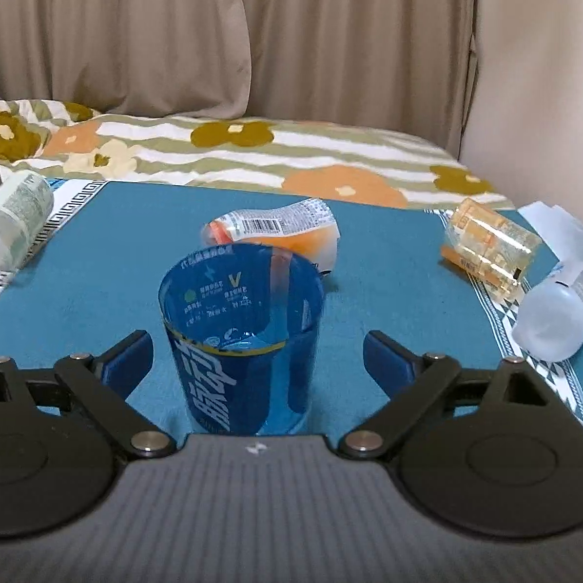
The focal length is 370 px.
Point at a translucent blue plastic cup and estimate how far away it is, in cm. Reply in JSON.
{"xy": [240, 309], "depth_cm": 17.5}
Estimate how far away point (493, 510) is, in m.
0.03
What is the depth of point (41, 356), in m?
0.20
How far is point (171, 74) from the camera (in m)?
1.29
